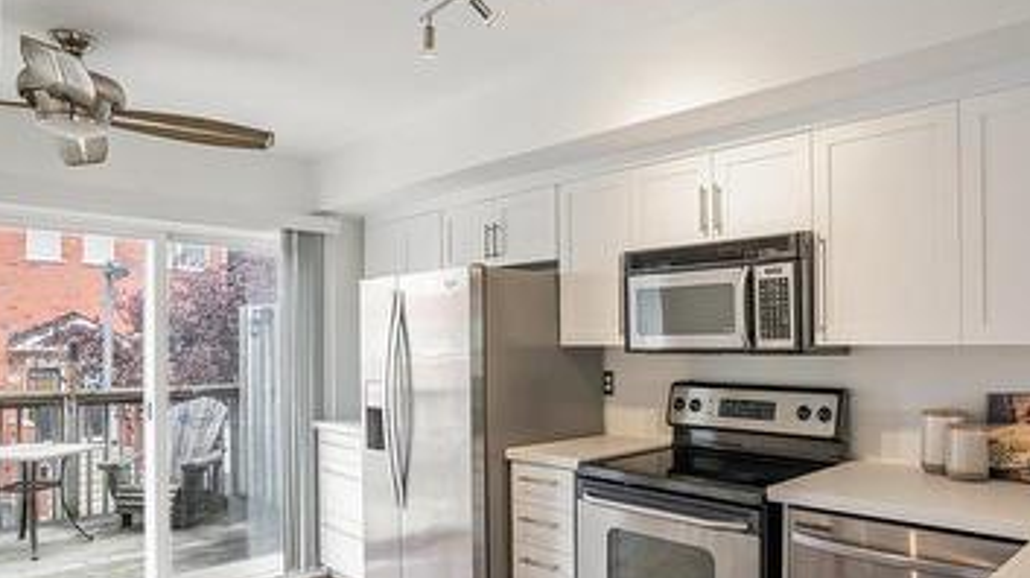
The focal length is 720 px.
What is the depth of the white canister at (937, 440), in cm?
240.2
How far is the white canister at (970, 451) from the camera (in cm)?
226.8
